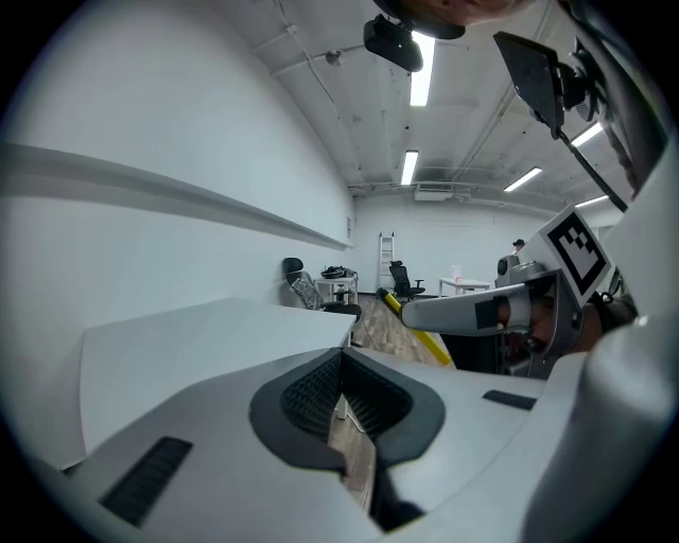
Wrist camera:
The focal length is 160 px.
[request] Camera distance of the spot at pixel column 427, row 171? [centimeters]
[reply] 334.3 centimeters
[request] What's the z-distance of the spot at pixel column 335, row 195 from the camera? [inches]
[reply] 121.2 inches
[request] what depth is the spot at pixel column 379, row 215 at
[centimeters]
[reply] 447.8 centimeters
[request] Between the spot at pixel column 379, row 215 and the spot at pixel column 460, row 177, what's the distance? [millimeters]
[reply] 2570 millimeters
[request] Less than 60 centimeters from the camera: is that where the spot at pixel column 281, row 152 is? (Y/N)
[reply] N
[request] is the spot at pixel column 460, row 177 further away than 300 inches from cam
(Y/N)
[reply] N
